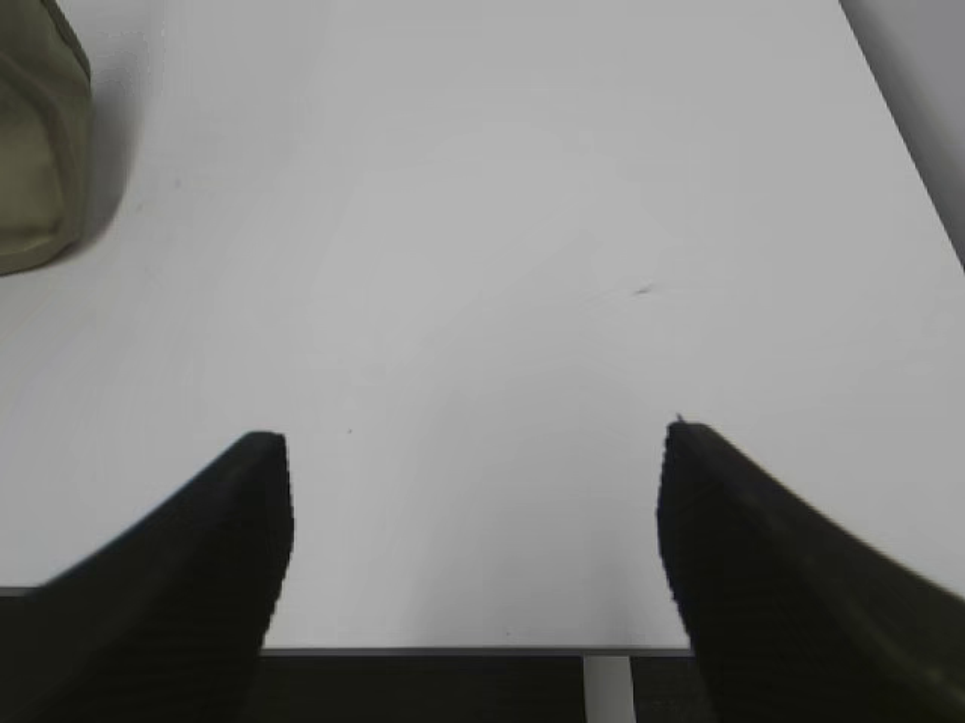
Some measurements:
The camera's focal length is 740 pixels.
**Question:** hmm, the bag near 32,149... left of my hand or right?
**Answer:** left

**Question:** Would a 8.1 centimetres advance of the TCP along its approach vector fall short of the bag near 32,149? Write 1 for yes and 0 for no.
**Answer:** 1

